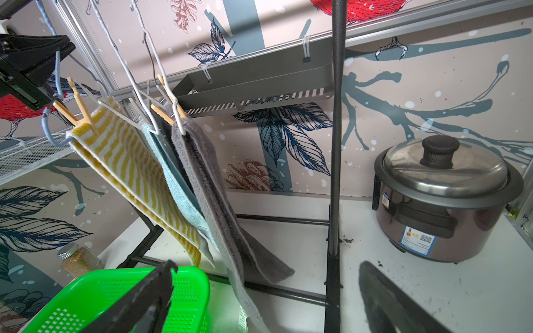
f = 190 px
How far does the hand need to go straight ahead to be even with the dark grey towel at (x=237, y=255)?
approx. 4.7 inches
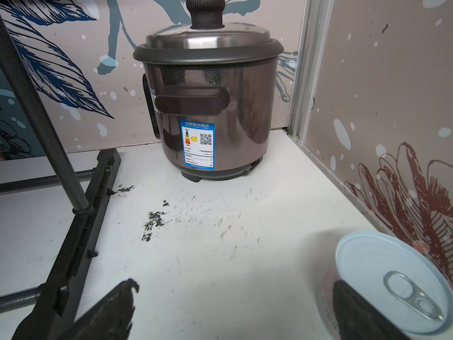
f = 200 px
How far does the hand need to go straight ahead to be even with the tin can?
approx. 1.7 inches
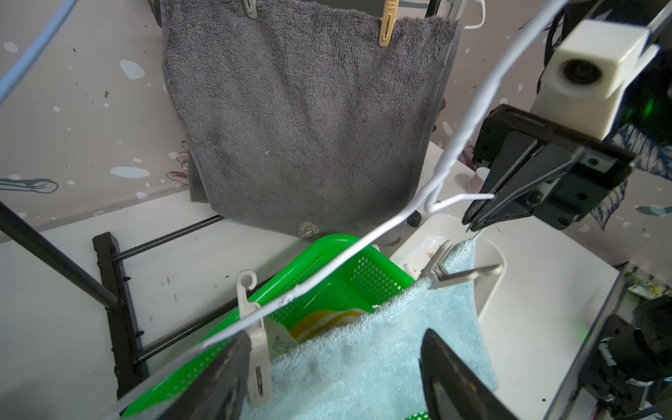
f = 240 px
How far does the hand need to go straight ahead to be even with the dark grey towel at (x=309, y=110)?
approx. 11.9 inches
